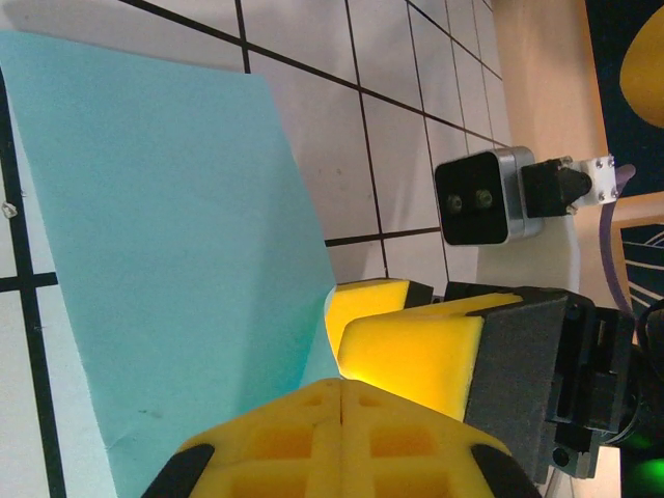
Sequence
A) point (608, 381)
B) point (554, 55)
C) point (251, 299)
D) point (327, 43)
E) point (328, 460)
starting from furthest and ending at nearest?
point (554, 55)
point (327, 43)
point (251, 299)
point (608, 381)
point (328, 460)

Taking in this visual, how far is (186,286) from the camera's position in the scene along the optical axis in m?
0.16

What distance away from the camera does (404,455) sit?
7.4 centimetres

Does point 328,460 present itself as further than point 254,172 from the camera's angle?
No

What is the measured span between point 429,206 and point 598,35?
460mm

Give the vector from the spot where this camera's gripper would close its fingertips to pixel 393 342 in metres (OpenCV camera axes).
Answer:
(0.017, -0.008, 0.026)

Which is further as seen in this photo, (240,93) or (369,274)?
(369,274)

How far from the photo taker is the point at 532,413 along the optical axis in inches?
4.85

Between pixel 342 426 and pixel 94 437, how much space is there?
99mm

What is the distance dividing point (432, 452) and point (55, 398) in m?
0.11

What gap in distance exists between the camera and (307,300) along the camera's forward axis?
21.1cm

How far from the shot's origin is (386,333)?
0.397ft

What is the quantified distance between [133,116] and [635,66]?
2.170 feet

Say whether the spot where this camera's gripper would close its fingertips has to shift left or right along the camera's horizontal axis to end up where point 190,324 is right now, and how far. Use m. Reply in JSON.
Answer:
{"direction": "left", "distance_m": 0.055}

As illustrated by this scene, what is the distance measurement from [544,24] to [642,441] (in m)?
0.62

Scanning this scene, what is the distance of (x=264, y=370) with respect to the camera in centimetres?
18.3

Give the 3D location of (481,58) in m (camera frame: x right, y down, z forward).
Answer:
(0.193, -0.245, 0.517)

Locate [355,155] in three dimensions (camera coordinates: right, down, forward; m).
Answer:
(0.016, -0.061, 0.260)

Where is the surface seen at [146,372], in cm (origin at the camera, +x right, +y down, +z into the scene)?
(-6.4, 4.2, 14.2)

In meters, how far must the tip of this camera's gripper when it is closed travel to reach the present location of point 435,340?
0.04

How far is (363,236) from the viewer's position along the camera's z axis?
25.8 cm

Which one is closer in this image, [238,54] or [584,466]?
[584,466]

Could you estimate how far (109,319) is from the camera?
0.13 m

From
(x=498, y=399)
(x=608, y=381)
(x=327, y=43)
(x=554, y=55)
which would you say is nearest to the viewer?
(x=498, y=399)

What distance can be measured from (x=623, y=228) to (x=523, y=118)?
21.6 centimetres

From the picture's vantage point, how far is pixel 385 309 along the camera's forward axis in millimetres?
186

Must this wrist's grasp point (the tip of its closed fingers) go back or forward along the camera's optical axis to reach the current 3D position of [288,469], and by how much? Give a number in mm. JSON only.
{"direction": "back", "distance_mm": 35}
